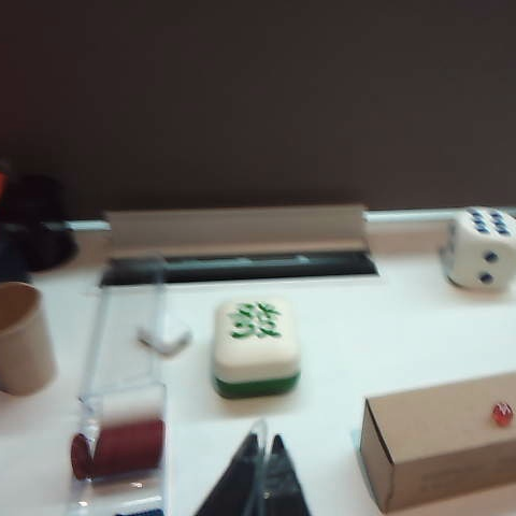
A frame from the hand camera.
In the photo, the box at column 433, row 445 is found to the right of the gripper.
The forward distance from the fingertips along the approach axis to the box at column 433, row 445 is 20cm.
